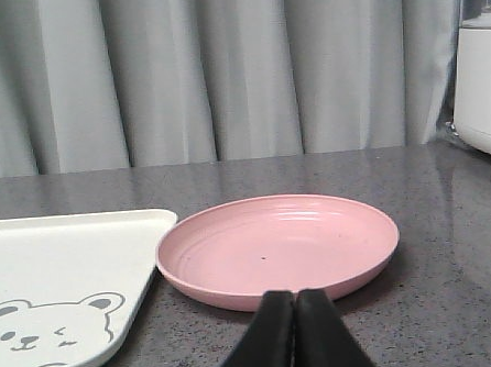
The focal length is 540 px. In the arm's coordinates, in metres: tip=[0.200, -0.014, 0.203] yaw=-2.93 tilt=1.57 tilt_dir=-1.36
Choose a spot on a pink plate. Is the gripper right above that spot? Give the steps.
Pink plate: pixel (280, 245)
Where the gripper would land: below the picture
Offset right in the picture ≈ -0.020 m
Offset up in the picture ≈ 0.337 m
Picture right, in the arm's axes = (cos(yaw), sin(yaw)) = (cos(-2.93), sin(-2.93)) = (-0.978, -0.210)
Picture up, in the arm's axes = (-sin(yaw), cos(yaw)) = (0.210, -0.978)
Move = offset right × picture right + offset up × picture up = -0.020 × (-0.978, -0.210) + 0.337 × (0.210, -0.978) = (0.090, -0.325) m
Goal = tip + move = (0.200, -0.014) + (0.090, -0.325) = (0.290, -0.339) m
Length of the move = √(0.090² + (-0.325)²) = 0.337 m
Lined up (within 0.02 m)? 0.337 ≥ 0.02, so no
